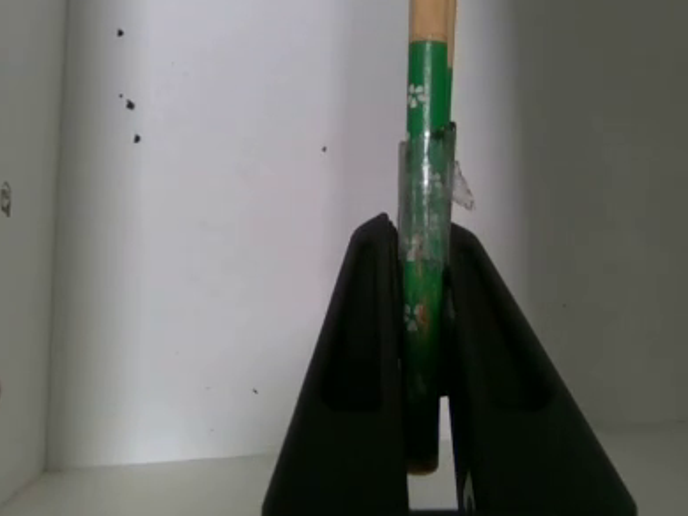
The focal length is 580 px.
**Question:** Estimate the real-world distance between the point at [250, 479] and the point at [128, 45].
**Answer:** around 195 mm

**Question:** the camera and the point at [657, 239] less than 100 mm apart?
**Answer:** nope

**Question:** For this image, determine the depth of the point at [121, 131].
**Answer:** around 257 mm

